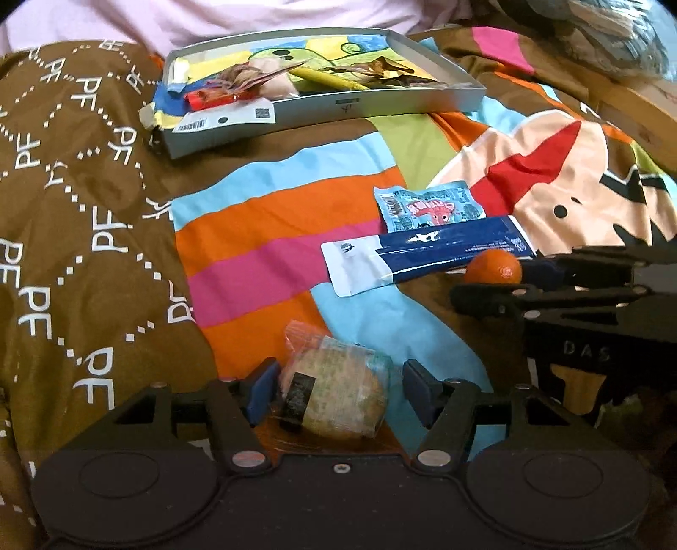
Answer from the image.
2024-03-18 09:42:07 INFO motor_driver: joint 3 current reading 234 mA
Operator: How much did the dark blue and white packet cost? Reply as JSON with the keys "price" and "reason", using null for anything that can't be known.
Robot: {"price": null, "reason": "The photo doesn't show what the packet cost."}
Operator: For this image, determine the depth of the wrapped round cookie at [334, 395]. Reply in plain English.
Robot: The depth is 12.5 cm.
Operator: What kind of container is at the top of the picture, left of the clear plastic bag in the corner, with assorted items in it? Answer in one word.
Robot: Tray
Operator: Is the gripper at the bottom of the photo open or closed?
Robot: The gripper is open, with its two fingertips apart.
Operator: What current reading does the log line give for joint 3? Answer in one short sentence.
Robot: The current reading for joint 3 is 234 mA.
